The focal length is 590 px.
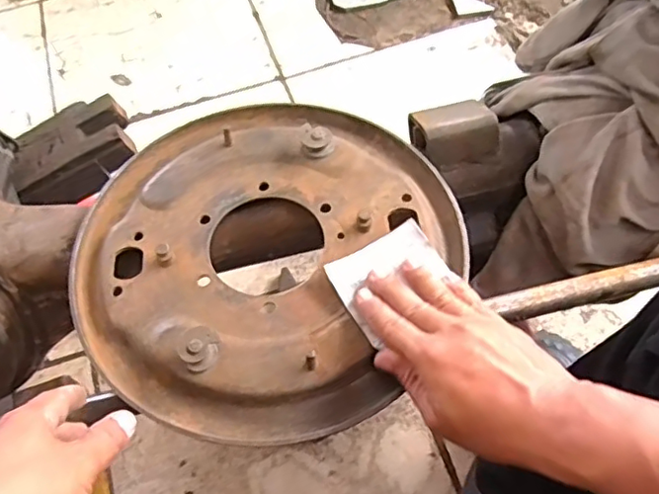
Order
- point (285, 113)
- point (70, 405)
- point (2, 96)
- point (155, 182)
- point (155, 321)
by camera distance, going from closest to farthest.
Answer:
point (70, 405), point (155, 321), point (155, 182), point (285, 113), point (2, 96)

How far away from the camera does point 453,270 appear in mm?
447

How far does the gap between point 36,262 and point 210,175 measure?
0.159 meters

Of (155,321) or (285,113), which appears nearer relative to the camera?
(155,321)

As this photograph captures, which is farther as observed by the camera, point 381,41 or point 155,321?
point 381,41

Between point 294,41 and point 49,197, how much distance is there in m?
0.556

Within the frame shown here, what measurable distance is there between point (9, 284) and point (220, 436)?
8.95 inches

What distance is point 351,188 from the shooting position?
0.490 metres

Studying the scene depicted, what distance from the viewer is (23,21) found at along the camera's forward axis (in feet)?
3.550

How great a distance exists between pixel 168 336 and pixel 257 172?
0.527 feet

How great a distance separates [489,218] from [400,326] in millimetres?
209

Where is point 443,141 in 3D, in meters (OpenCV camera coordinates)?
(0.097, -0.091, 0.515)

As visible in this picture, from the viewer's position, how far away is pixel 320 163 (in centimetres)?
49.7

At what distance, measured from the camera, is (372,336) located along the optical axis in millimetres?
414

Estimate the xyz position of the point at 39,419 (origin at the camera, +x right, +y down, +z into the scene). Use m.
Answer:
(-0.158, 0.094, 0.314)

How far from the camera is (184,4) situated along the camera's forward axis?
108.3cm

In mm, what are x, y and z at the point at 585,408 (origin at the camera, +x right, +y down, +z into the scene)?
(135, 85, 319)

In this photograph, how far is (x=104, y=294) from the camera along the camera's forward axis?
442 mm

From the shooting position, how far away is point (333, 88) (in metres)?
1.022

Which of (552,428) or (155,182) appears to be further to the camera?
(155,182)

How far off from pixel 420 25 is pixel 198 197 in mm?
742

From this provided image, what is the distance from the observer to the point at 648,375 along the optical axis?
37.3 cm

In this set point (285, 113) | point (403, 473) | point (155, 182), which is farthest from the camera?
point (403, 473)
